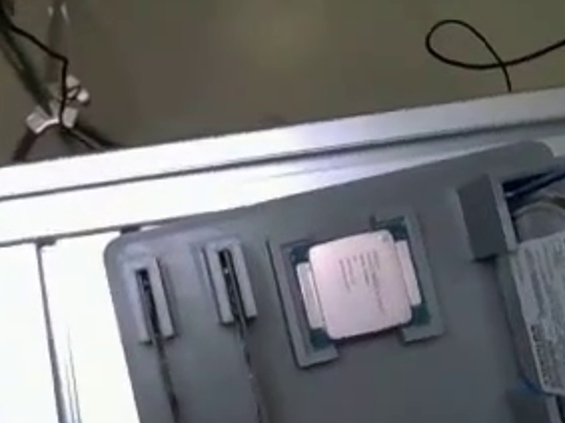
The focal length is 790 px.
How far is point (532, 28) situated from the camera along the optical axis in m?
1.36

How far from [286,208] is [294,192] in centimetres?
1.4

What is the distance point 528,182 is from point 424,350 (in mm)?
83

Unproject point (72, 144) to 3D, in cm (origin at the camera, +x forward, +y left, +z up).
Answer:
(87.8, 23.6, 7.6)

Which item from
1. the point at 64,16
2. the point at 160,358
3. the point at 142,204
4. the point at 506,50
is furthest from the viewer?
the point at 506,50

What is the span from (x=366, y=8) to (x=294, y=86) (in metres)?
0.17

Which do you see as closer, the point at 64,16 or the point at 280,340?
the point at 280,340

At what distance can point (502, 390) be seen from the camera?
1.183ft

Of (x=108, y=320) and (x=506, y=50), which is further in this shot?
(x=506, y=50)

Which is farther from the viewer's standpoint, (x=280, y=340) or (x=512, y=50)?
(x=512, y=50)

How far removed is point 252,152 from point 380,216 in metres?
0.07

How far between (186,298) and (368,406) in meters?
0.09

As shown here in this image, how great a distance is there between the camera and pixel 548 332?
0.33m

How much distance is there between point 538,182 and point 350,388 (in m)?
0.11

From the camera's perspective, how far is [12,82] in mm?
1235

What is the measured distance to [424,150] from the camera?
1.267ft

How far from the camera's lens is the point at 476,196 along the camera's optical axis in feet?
1.16

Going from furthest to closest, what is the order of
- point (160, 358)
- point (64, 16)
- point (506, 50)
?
point (506, 50) > point (64, 16) > point (160, 358)

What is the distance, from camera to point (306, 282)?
0.35 m

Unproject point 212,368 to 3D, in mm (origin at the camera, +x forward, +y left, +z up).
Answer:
(345, 31, -70)

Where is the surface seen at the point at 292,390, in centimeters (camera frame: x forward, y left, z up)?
(34.8, -0.4, -7.9)

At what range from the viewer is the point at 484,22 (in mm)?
1351

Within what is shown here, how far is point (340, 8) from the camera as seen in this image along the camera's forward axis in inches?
52.24
